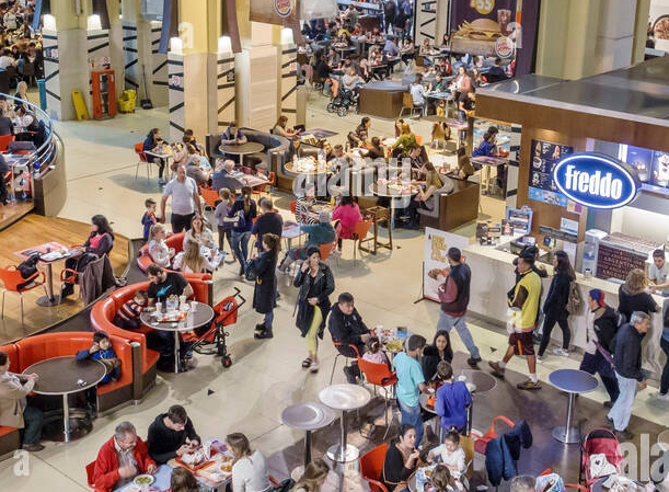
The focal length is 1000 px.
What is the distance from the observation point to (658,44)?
2503 cm

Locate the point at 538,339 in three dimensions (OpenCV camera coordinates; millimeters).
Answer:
(2260, 1030, 11028)

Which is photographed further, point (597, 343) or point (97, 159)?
point (97, 159)

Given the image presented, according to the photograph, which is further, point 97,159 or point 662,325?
point 97,159

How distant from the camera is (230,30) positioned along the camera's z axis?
59.9ft

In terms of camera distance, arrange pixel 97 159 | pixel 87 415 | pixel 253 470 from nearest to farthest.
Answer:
pixel 253 470, pixel 87 415, pixel 97 159

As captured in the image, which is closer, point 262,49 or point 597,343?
point 597,343

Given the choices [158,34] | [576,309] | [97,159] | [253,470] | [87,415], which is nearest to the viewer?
[253,470]

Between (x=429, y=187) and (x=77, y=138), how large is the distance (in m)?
8.59

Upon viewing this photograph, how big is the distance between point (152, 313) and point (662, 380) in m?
5.25

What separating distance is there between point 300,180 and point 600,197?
234 inches

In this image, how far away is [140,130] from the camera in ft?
68.9

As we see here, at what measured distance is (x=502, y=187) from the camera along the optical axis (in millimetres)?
17064

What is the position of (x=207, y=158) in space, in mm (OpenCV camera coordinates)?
(-2146, -1485, 16877)

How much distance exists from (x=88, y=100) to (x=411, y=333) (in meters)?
13.0

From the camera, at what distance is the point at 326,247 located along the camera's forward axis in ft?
42.1

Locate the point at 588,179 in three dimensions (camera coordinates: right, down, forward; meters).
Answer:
(2.84, -0.75, 11.07)

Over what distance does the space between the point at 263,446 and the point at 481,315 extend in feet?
13.2

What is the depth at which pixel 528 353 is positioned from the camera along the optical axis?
407 inches

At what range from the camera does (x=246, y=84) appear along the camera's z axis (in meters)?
19.0

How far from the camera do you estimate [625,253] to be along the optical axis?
1163 cm

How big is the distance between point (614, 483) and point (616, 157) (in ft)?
20.9

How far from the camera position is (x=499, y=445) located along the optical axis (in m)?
7.77
